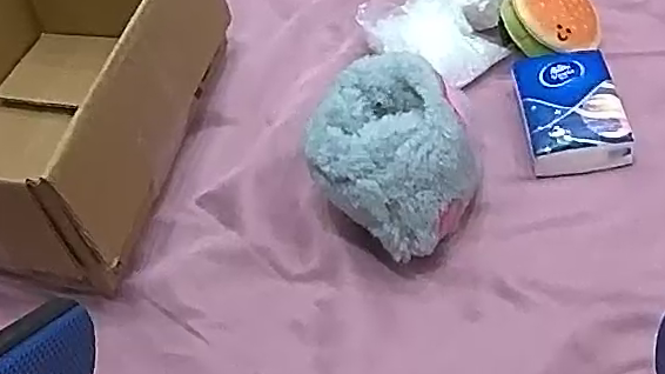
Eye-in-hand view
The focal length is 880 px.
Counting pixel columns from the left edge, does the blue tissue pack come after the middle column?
yes
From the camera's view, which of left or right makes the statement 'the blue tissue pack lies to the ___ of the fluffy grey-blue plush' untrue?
left
